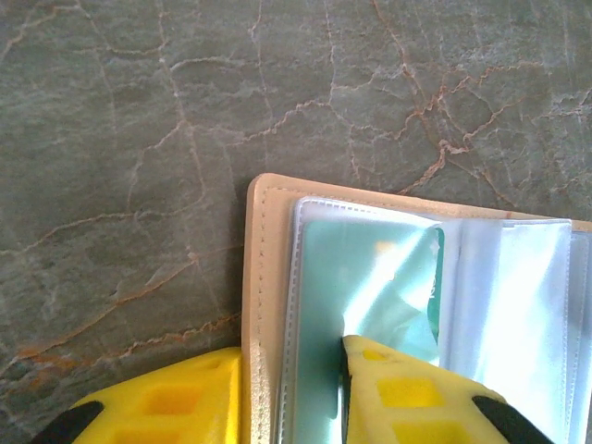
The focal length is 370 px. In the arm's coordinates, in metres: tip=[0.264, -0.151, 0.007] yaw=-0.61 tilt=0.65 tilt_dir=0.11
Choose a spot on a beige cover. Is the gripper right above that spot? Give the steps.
Beige cover: pixel (274, 193)
Going straight down, the gripper lands at: (296, 357)
Offset right in the picture ≈ -0.005 m
Offset up in the picture ≈ 0.042 m
Picture right, in the arm's axes = (cos(yaw), sin(yaw)) = (cos(-0.61), sin(-0.61)) = (0.820, -0.573)
Picture up, in the arm's axes = (-sin(yaw), cos(yaw)) = (0.573, 0.820)
Move = offset right × picture right + offset up × picture up = -0.005 × (0.820, -0.573) + 0.042 × (0.573, 0.820) = (0.020, 0.037) m
Target = tip + move = (0.264, -0.151) + (0.020, 0.037) = (0.284, -0.114) m
Distance to move = √(0.020² + 0.037²) = 0.042 m
Lined up (within 0.02 m)? 0.042 ≥ 0.02, so no
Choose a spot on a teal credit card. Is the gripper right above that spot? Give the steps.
Teal credit card: pixel (371, 277)
Going straight down, the gripper lands at: (296, 357)
Offset right in the picture ≈ 0.022 m
Offset up in the picture ≈ 0.019 m
Picture right, in the arm's axes = (cos(yaw), sin(yaw)) = (cos(-0.61), sin(-0.61)) = (0.820, -0.573)
Picture up, in the arm's axes = (-sin(yaw), cos(yaw)) = (0.573, 0.820)
Move = offset right × picture right + offset up × picture up = 0.022 × (0.820, -0.573) + 0.019 × (0.573, 0.820) = (0.029, 0.003) m
Target = tip + move = (0.264, -0.151) + (0.029, 0.003) = (0.293, -0.148) m
Distance to move = √(0.029² + 0.003²) = 0.029 m
Lined up (within 0.02 m)? 0.029 ≥ 0.02, so no
